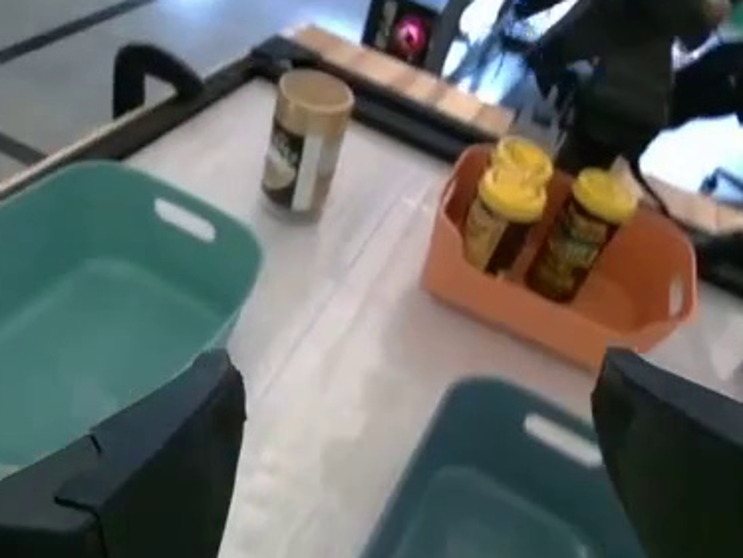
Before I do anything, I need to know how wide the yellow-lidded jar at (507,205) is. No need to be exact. 4 cm
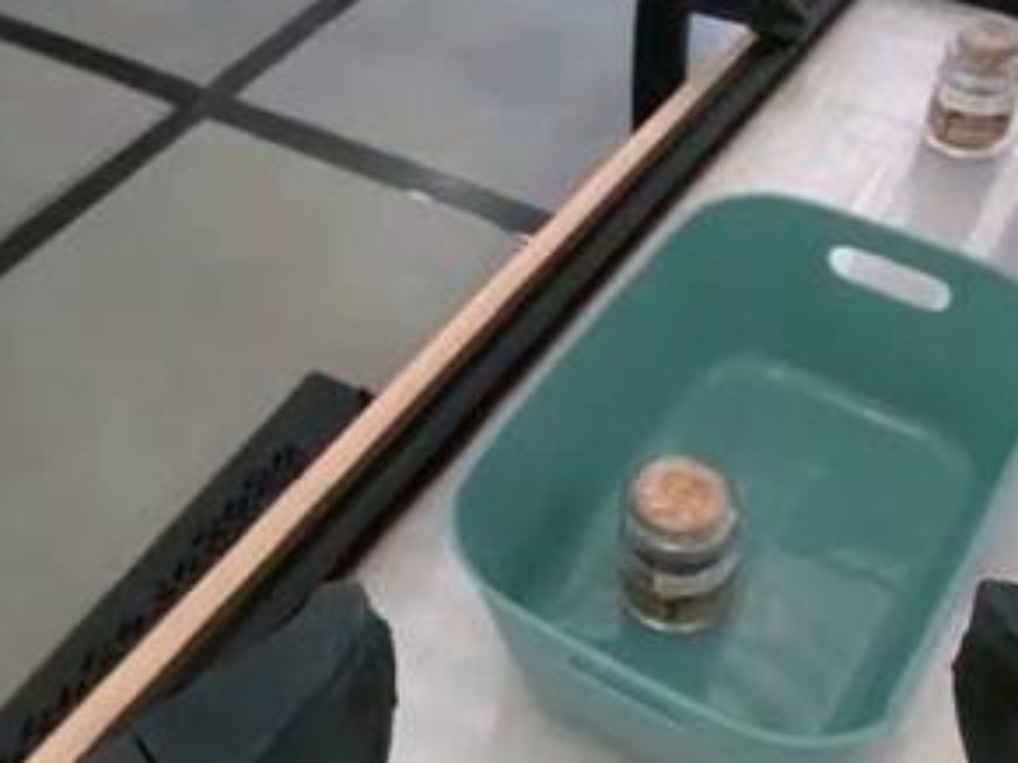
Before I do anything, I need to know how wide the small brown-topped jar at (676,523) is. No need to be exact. 4 cm
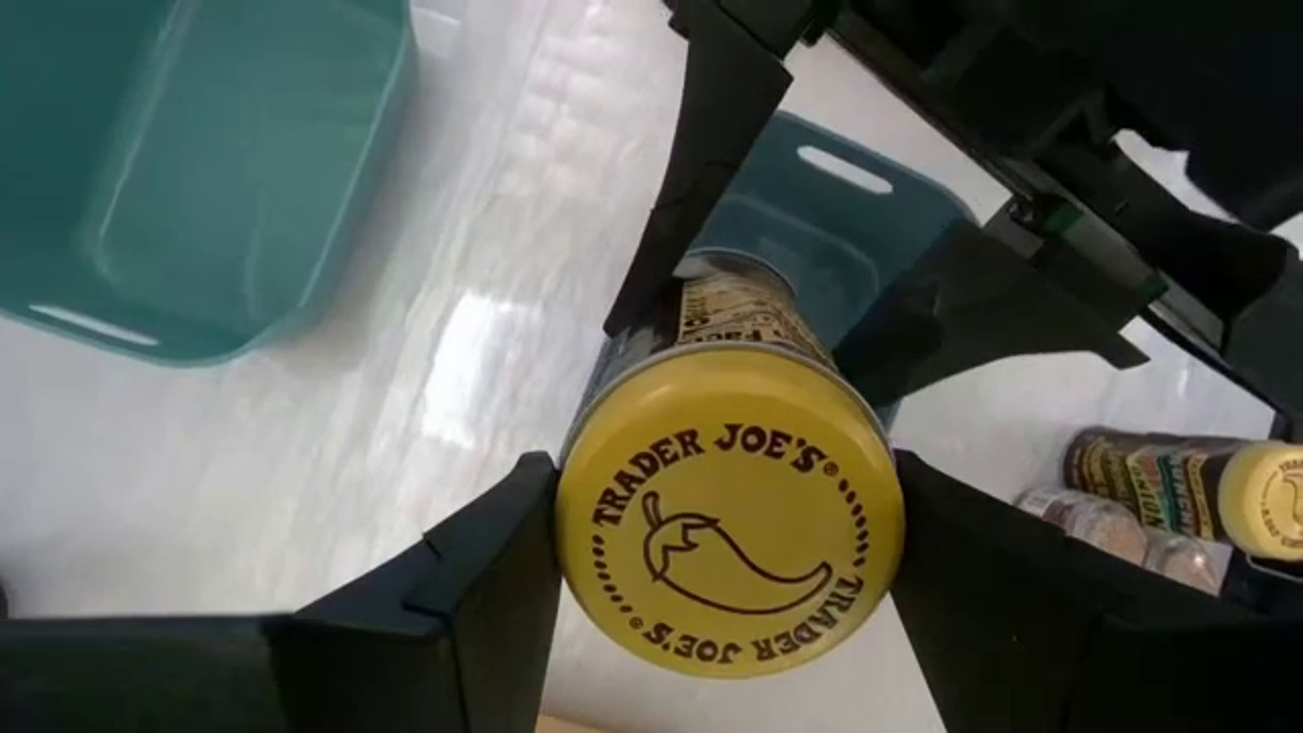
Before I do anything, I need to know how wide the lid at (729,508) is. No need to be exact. 5 cm
